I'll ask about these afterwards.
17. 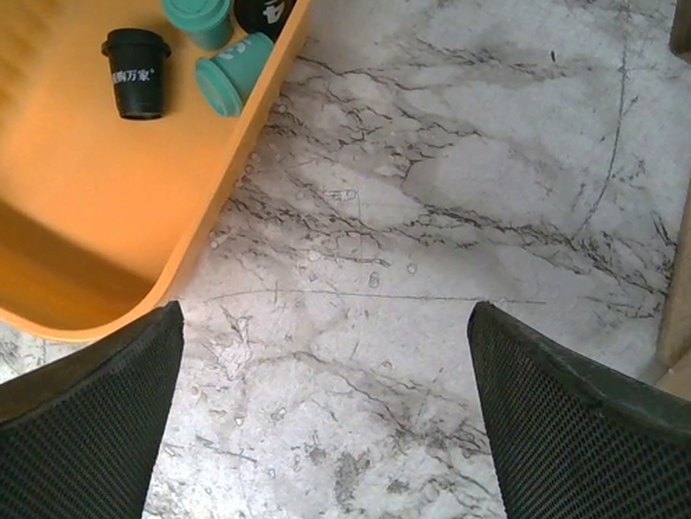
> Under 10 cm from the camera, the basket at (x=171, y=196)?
no
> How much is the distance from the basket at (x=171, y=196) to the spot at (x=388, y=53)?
15.0 cm
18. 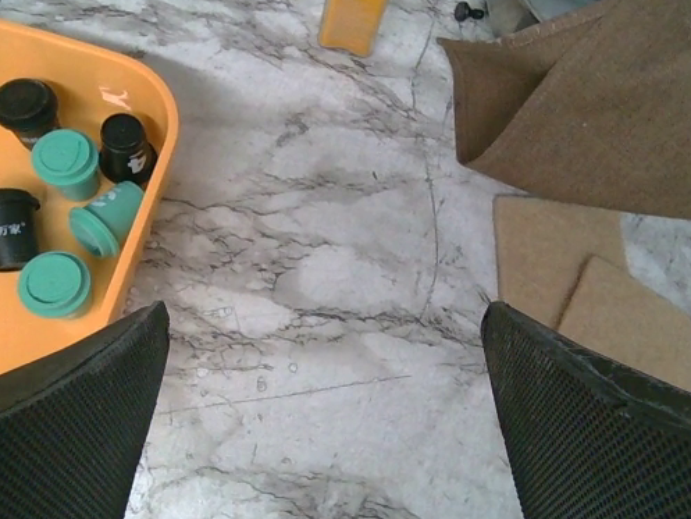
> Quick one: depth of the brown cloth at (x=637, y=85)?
34.4 cm
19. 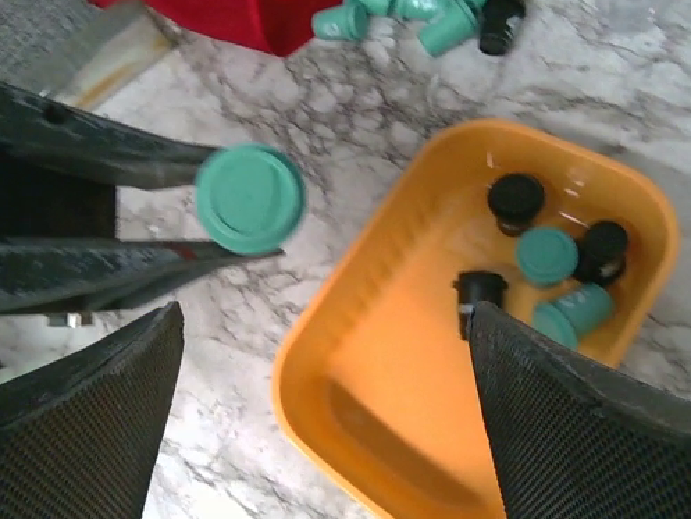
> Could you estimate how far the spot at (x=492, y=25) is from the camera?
43.5 cm
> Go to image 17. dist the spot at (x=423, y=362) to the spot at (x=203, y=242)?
13.5 cm
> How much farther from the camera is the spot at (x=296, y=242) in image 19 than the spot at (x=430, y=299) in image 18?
6.8 cm
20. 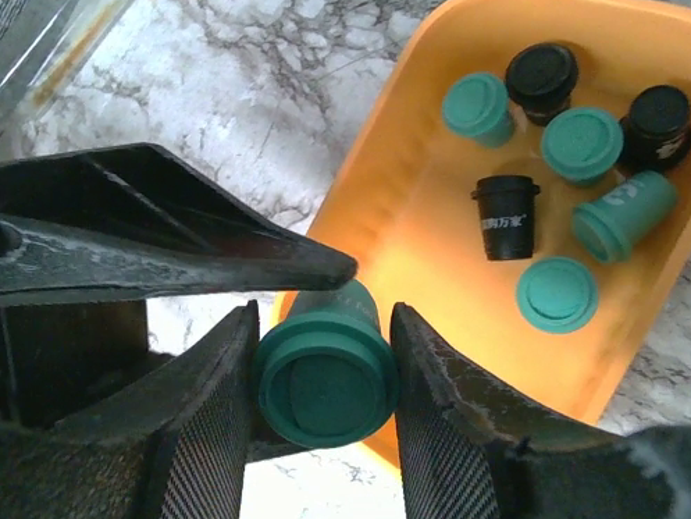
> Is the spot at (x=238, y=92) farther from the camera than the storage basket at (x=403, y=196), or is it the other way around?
the spot at (x=238, y=92)
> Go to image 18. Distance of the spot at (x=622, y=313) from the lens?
37.3 cm
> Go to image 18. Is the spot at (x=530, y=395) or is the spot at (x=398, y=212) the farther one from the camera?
the spot at (x=398, y=212)
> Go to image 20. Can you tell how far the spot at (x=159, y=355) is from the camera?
19.0 cm
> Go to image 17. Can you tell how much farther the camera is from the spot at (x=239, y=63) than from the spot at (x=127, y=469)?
17.5 cm
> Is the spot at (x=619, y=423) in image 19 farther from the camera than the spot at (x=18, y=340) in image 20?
no
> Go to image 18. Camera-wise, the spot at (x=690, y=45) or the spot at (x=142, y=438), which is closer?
the spot at (x=142, y=438)
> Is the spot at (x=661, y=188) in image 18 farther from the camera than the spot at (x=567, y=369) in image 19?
yes
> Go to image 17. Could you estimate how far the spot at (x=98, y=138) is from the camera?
31.1 cm
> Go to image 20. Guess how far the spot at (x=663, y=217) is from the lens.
26.4 cm
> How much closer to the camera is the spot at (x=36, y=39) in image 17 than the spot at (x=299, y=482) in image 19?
6.2 cm
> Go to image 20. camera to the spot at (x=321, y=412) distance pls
12.7 cm
